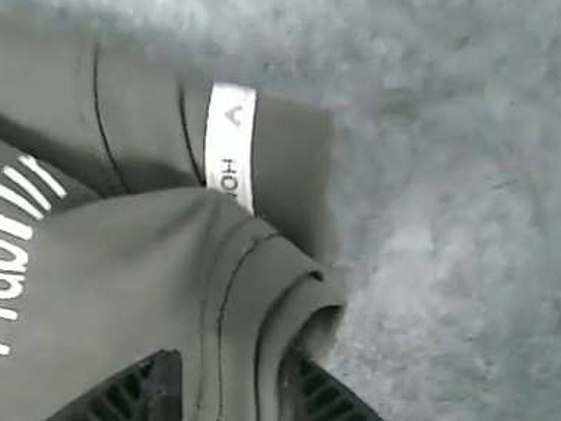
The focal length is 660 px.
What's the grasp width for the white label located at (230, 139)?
roughly 0.4in
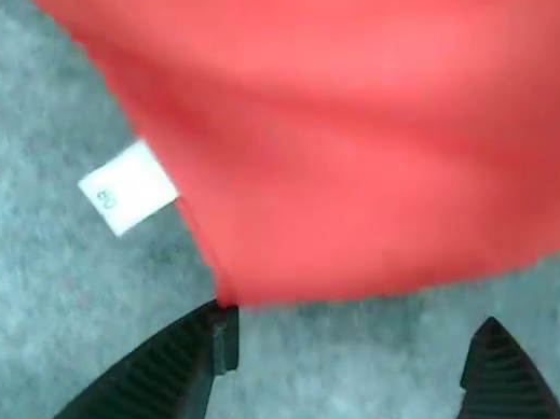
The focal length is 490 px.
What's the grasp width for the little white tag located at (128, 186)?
roughly 0.9in
